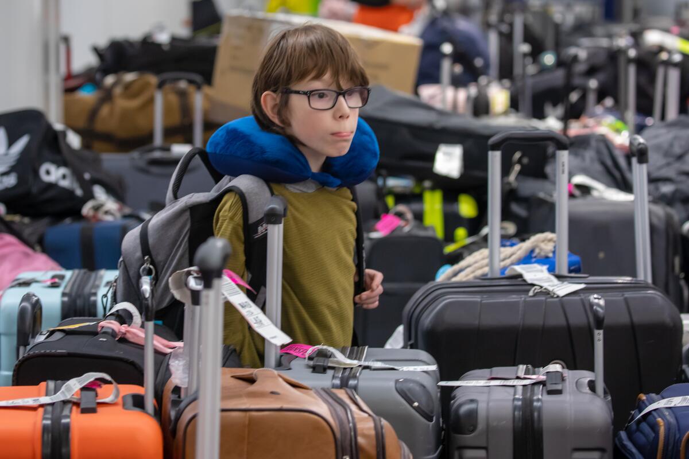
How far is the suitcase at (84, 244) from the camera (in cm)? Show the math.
Edges: (46, 230), (135, 226)
Real size: about 33.5 cm
Size in the image = sqrt((135 - 46)^2 + (230 - 226)^2) = 89 px
Focal length: about 2060 px
Distance from the camera = focal length * real size / size in the image = 2060 * 33.5 / 89 = 775.4 cm
